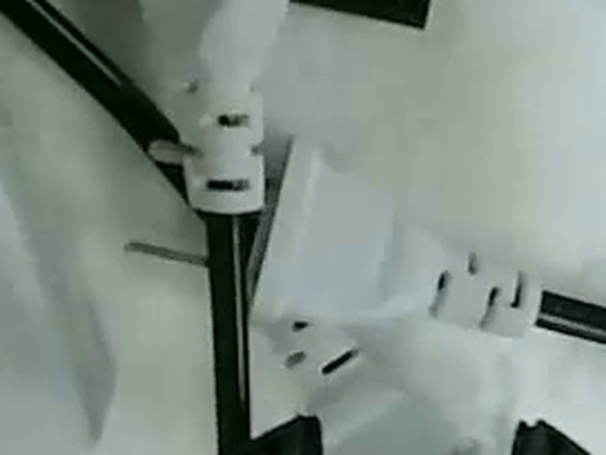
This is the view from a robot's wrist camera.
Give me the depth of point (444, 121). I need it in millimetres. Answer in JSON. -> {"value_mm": 133}
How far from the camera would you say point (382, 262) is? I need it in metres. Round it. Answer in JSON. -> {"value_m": 0.13}
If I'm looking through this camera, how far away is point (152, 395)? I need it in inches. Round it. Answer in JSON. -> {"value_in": 6}
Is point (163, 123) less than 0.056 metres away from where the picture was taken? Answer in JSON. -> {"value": false}
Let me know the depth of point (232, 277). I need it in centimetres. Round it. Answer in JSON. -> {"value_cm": 12}
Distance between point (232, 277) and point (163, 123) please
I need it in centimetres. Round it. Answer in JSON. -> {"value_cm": 2}
